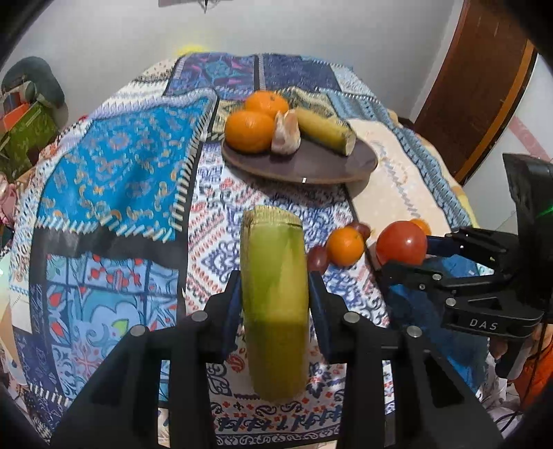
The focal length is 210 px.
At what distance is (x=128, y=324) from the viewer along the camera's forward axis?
0.397 feet

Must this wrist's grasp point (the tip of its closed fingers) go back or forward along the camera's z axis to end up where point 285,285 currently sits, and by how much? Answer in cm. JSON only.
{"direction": "back", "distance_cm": 3.2}

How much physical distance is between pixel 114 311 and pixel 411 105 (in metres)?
2.528

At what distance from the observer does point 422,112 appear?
1.581 meters

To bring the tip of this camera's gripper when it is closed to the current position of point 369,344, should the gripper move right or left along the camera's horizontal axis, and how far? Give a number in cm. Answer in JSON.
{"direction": "right", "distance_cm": 3.2}

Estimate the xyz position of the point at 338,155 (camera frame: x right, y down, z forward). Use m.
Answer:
(0.081, -0.088, 0.262)

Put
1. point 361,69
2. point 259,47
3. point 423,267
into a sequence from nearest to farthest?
point 423,267
point 259,47
point 361,69

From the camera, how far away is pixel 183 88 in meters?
0.327

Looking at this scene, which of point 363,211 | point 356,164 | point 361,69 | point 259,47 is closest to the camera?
point 363,211

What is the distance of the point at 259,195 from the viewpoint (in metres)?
0.210

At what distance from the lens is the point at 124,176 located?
0.181 meters

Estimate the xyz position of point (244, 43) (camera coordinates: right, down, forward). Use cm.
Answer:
(-19.2, -105.0, 90.4)

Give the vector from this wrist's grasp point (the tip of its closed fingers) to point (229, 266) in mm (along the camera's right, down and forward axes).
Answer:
(-39, 1, 39)

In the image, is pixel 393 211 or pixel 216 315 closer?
pixel 216 315

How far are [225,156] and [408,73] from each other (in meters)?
2.079

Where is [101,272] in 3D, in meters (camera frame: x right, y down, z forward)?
(-0.146, 0.041, 0.127)

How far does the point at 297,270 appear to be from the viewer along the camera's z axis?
10.2 cm

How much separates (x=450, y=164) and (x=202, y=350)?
2.183 meters

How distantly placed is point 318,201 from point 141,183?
19.7 centimetres

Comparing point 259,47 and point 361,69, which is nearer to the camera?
point 259,47

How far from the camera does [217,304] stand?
86 mm

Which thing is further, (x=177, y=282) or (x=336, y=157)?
(x=336, y=157)

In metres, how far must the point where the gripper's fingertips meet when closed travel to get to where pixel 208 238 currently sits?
0.078

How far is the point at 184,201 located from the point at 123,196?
0.222ft

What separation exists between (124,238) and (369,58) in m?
1.809

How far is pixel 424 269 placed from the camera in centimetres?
12.3

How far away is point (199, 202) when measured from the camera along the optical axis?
0.194 m
